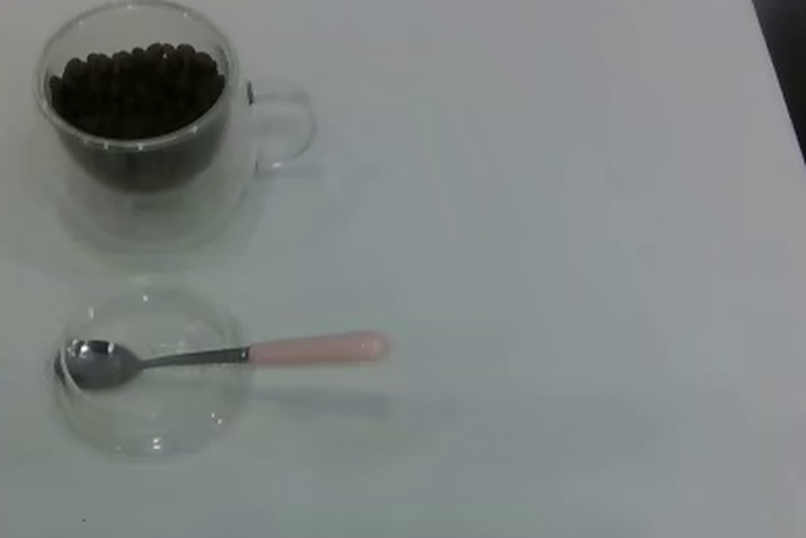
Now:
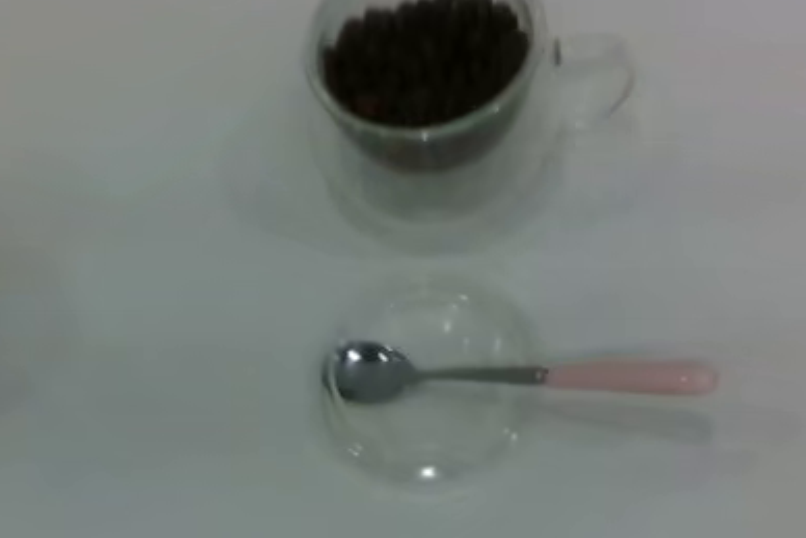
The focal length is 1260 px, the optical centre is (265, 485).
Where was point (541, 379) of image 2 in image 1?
[246, 356]
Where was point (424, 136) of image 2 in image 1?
[139, 146]
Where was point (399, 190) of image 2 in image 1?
[122, 212]
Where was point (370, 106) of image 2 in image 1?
[92, 125]
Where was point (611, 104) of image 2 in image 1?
[300, 153]
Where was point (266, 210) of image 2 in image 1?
[3, 234]
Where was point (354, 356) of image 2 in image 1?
[84, 348]
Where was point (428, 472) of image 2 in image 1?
[156, 446]
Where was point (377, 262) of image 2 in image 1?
[104, 276]
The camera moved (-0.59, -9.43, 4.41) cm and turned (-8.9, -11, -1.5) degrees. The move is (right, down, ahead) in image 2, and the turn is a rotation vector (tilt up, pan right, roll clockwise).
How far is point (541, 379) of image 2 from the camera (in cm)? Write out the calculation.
In image 1: (246, 356)
Lens distortion: small
Without the rotation = (246, 356) rotated by (8.9, 11, 1.5) degrees = (500, 152)
Parallax in y = 152 - 379 = -227 px
Pixels from centre = 152 - 485 = -333 px
Depth = (focal length * move down - pixels from centre * move ahead) / parallax = (1260 * (-9.43) - (-333) * 4.41) / (-227) = (-11881.8 - (-1468.53)) / (-227) = -10413.27 / (-227) = 45.9 cm
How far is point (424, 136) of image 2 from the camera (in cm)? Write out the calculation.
In image 1: (139, 146)
Lens distortion: small
Without the rotation = (139, 146) rotated by (8.9, 11, 1.5) degrees = (394, -76)
Parallax in y = -76 - 136 = -212 px
Pixels from centre = -76 - 485 = -561 px
Depth = (focal length * move down - pixels from centre * move ahead) / parallax = (1260 * (-9.43) - (-561) * 4.41) / (-212) = (-11881.8 - (-2474.01)) / (-212) = -9407.79 / (-212) = 44.4 cm
